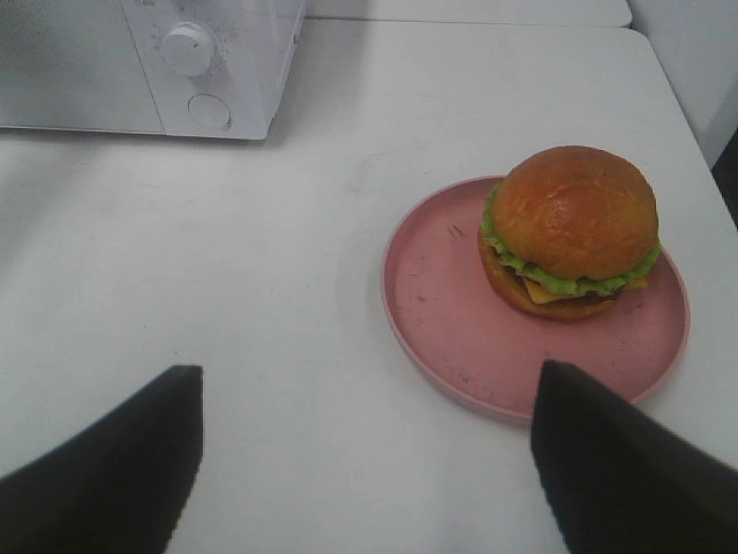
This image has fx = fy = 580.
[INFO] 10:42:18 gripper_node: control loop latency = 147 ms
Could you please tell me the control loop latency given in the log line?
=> 147 ms
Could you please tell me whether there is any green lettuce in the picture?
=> Yes, there is green lettuce in the picture.
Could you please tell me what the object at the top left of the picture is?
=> It is a grey appliance-like box with a round knob on its front.
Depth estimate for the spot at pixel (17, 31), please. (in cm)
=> 44.9 cm
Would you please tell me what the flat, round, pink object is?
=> A pink plate.
